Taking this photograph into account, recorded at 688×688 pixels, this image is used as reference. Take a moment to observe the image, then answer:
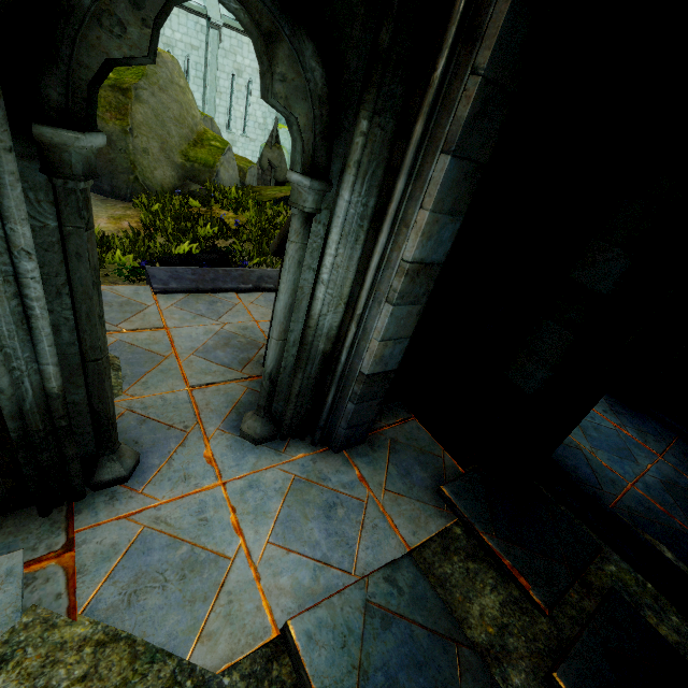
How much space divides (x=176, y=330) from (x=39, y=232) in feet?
8.74

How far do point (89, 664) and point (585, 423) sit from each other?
18.8 feet

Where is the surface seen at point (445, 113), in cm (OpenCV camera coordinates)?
(55, -124, 185)

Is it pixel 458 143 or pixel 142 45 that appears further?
pixel 458 143

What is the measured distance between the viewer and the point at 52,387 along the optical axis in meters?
1.78

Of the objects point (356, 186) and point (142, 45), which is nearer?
point (142, 45)

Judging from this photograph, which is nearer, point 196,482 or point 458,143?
point 458,143

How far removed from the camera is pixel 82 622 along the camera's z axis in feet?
5.98

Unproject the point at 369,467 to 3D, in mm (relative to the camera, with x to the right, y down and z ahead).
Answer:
(234, 1141, 3188)

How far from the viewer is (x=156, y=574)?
2098 millimetres

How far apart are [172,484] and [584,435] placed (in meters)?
5.00

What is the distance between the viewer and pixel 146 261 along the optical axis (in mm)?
5445

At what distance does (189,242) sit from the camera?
6.30 m

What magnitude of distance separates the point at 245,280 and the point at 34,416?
3942 mm

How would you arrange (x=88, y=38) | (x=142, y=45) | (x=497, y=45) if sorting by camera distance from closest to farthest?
(x=88, y=38), (x=142, y=45), (x=497, y=45)

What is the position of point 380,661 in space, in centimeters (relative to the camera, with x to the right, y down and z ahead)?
(20, 179, 194)

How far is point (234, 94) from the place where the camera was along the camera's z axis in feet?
67.5

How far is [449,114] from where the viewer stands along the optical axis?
6.03ft

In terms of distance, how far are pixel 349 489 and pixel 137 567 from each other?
157 cm

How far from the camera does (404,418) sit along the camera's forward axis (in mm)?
3855

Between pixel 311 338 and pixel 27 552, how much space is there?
2113 millimetres

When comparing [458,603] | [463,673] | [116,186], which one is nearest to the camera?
[463,673]

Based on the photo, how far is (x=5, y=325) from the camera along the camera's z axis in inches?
59.4
